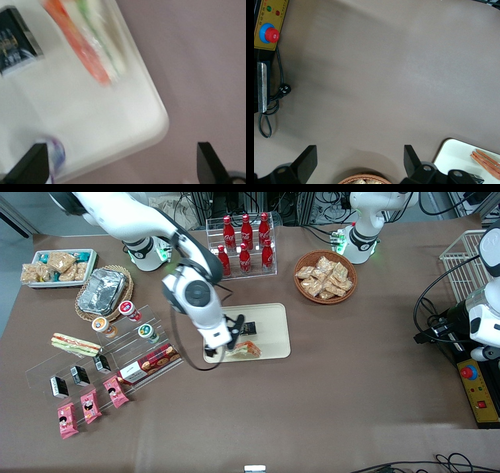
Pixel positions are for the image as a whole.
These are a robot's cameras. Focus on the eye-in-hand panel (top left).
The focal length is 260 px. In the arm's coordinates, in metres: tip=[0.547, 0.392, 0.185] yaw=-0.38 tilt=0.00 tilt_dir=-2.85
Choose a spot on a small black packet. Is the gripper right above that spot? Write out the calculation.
Small black packet: pixel (6, 40)
Spot straight below the gripper: (135, 78)
Gap right in the picture ≈ -0.151 m
Gap up in the picture ≈ 0.058 m
Picture right, in the arm's axes = (cos(yaw), sin(yaw)) = (cos(-0.38), sin(-0.38)) = (0.929, -0.371)
Picture up, in the arm's axes = (-sin(yaw), cos(yaw)) = (0.371, 0.929)
Move = gap right * picture right + gap up * picture up = -0.151 * (0.929, -0.371) + 0.058 * (0.371, 0.929) = (-0.119, 0.110) m
New position = tip + move = (0.547, 0.392) + (-0.119, 0.110) = (0.428, 0.502) m
Distance to move = sqrt((-0.119)^2 + 0.110^2) = 0.162 m
Lined up (within 0.02 m)? 0.162 >= 0.02, so no
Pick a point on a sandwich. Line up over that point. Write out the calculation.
Sandwich: pixel (85, 30)
Spot straight below the gripper: (135, 78)
Gap right in the picture ≈ -0.047 m
Gap up in the picture ≈ 0.067 m
Picture right, in the arm's axes = (cos(yaw), sin(yaw)) = (cos(-0.38), sin(-0.38)) = (0.929, -0.371)
Picture up, in the arm's axes = (-sin(yaw), cos(yaw)) = (0.371, 0.929)
Move = gap right * picture right + gap up * picture up = -0.047 * (0.929, -0.371) + 0.067 * (0.371, 0.929) = (-0.019, 0.080) m
New position = tip + move = (0.547, 0.392) + (-0.019, 0.080) = (0.528, 0.472) m
Distance to move = sqrt((-0.019)^2 + 0.080^2) = 0.082 m
Lined up before the move (within 0.02 m)? 0.082 >= 0.02, so no
